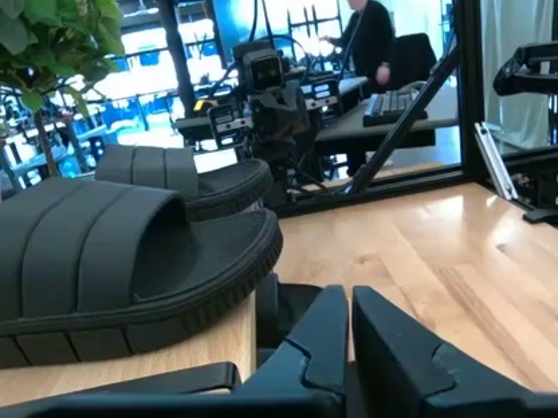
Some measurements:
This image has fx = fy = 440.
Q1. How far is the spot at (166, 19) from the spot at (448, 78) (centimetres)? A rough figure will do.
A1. about 84 cm

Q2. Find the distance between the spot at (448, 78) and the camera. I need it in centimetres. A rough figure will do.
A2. about 71 cm

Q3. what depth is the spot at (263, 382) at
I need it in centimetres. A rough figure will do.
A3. about 6 cm

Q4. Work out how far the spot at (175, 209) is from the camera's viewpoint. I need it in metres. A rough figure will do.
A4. about 0.28 m

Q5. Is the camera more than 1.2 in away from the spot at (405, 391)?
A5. yes

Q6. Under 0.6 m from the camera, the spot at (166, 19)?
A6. no

